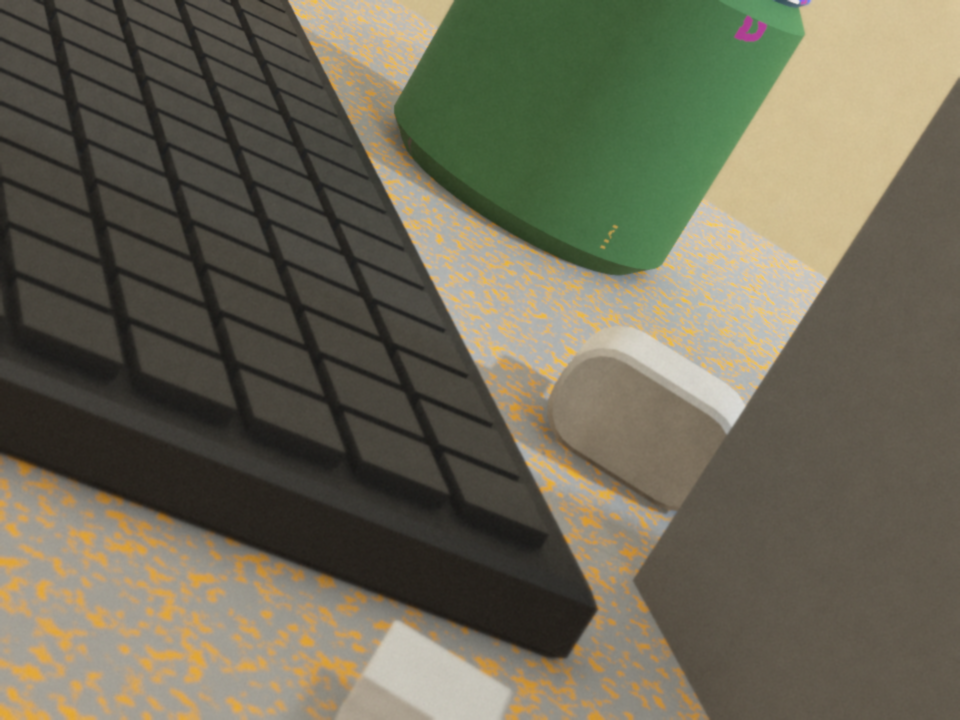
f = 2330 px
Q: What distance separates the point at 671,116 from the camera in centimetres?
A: roughly 59 cm
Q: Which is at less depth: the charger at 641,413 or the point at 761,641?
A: the point at 761,641
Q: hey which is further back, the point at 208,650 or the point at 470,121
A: the point at 470,121
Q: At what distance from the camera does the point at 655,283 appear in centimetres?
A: roughly 63 cm
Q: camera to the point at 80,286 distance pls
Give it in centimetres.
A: roughly 36 cm
